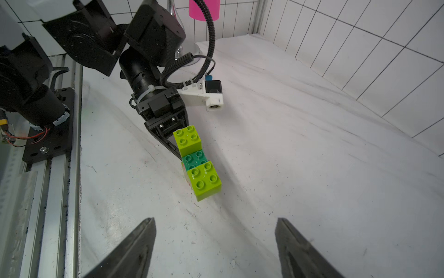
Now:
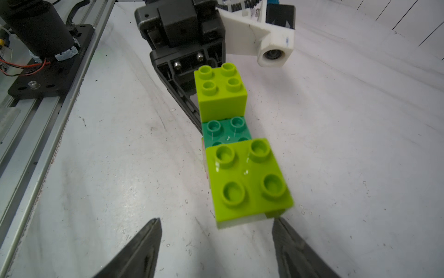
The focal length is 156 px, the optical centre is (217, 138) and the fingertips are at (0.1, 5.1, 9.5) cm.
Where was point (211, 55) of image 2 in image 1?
[179, 117]
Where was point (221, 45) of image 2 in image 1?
[184, 111]
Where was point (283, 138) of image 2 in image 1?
[231, 149]
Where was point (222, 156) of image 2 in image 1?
[194, 172]
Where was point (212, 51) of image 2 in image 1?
[180, 115]
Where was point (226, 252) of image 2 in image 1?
[206, 222]
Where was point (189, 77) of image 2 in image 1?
[168, 130]
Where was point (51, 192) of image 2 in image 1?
[87, 220]
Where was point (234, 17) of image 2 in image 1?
[188, 92]
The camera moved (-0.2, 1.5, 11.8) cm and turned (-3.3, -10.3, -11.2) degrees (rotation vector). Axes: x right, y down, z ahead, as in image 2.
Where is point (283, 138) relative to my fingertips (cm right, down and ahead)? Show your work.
Match in image 1: (231, 149)
Lens distortion: small
Corrected for the turn = (231, 149) rotated by (3.3, 10.3, 11.2) degrees = (258, 146)
Parallax in x = 258 − 283 = -25 px
Pixels from centre = 258 − 217 = 41 px
Depth = (focal length × move right − pixels from centre × move ahead) ÷ parallax = (156 × (-0.2) − 41 × 11.8) ÷ (-25) = (-31.2 − 483.8) ÷ (-25) = -515 ÷ (-25) = 20.6 cm
Right of the camera = (x − centre x) × depth ÷ focal length = (283 − 217) × 20.6 ÷ 156 = 8.7 cm
Down from the camera = (y − centre y) × depth ÷ focal length = (138 − 138) × 20.6 ÷ 156 = 0.0 cm
From the fingertips = (right, down, depth) − fingertips = (8.7, 0.0, 20.6) − (0.1, 5.1, 9.5) = (8.6, -5.1, 11.1) cm
Between the fingers? no
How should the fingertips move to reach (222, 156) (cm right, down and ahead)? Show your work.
Match in image 1: (194, 172)
Lens distortion: small
Corrected for the turn = (194, 172) rotated by (3.3, 10.3, 11.2) degrees = (217, 160)
Parallax in x = 217 − 222 = -5 px, too small to triangulate
Depth ≈ 7.5 cm
Right of the camera = (x − centre x) × depth ÷ focal length = (222 − 217) × 7.5 ÷ 156 = 0.2 cm
Down from the camera = (y − centre y) × depth ÷ focal length = (156 − 138) × 7.5 ÷ 156 = 0.9 cm
From the fingertips = (right, down, depth) − fingertips = (0.2, 0.9, 7.5) − (0.1, 5.1, 9.5) = (0.1, -4.2, -2.0) cm
Between the fingers? no
